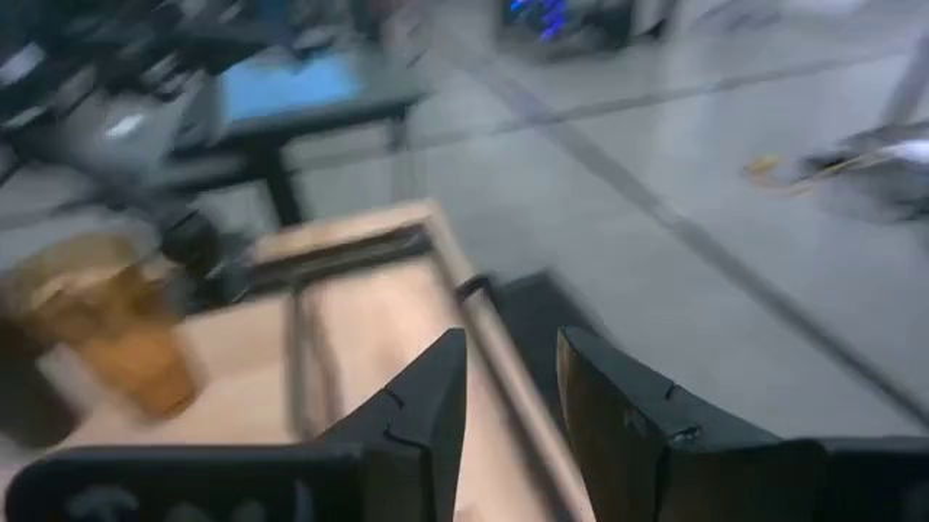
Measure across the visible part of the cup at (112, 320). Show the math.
Real size ≈ 8.4 cm
Endpoints: (83, 360), (145, 278)
Apparent size = √((145 - 83)² + (360 - 278)²) = 103 px
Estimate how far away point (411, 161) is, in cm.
296.1
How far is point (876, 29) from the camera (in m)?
4.39
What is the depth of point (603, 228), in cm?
228.2
